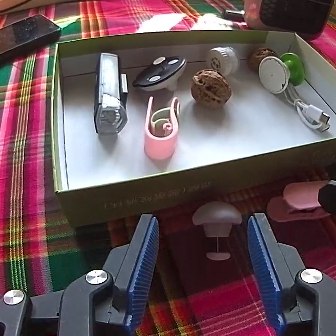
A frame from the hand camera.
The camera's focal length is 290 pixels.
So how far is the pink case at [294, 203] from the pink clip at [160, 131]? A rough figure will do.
4 in
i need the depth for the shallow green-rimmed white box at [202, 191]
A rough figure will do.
6 in
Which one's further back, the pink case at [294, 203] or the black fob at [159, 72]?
the black fob
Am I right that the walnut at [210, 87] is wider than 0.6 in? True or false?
true
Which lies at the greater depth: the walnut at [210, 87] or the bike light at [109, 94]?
the walnut
